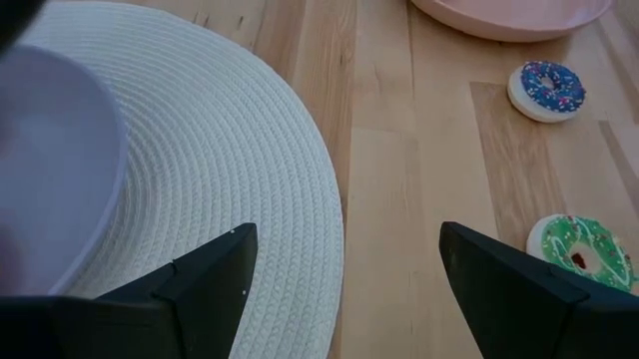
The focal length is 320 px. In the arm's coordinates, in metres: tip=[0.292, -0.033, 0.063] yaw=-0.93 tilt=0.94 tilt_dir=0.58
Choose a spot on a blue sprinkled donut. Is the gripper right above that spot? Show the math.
Blue sprinkled donut: at (562, 99)
Going straight down, the gripper lands at: (333, 287)
Offset right in the picture: about 0.153 m
Offset up in the picture: about 0.119 m
Picture right, in the arm's axes = (cos(yaw), sin(yaw)) = (cos(-0.93), sin(-0.93)) = (0.598, -0.802)
Picture up, in the arm's axes = (-sin(yaw), cos(yaw)) = (0.802, 0.598)
Move = offset right * picture right + offset up * picture up = 0.153 * (0.598, -0.802) + 0.119 * (0.802, 0.598) = (0.187, -0.052) m
Target = tip + move = (0.292, -0.033) + (0.187, -0.052) = (0.479, -0.085) m
Length of the move = sqrt(0.187^2 + (-0.052)^2) = 0.194 m
Lined up (within 0.02 m)? 0.194 >= 0.02, so no
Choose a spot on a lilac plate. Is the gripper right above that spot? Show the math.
Lilac plate: at (63, 136)
Going straight down, the gripper lands at: (333, 287)
Offset right in the picture: about -0.156 m
Offset up in the picture: about 0.080 m
Picture right, in the arm's axes = (cos(yaw), sin(yaw)) = (cos(-0.93), sin(-0.93)) = (0.598, -0.802)
Picture up, in the arm's axes = (-sin(yaw), cos(yaw)) = (0.802, 0.598)
Move = offset right * picture right + offset up * picture up = -0.156 * (0.598, -0.802) + 0.080 * (0.802, 0.598) = (-0.029, 0.173) m
Target = tip + move = (0.292, -0.033) + (-0.029, 0.173) = (0.263, 0.140) m
Length of the move = sqrt((-0.029)^2 + 0.173^2) = 0.175 m
Lined up (within 0.02 m)? 0.175 >= 0.02, so no
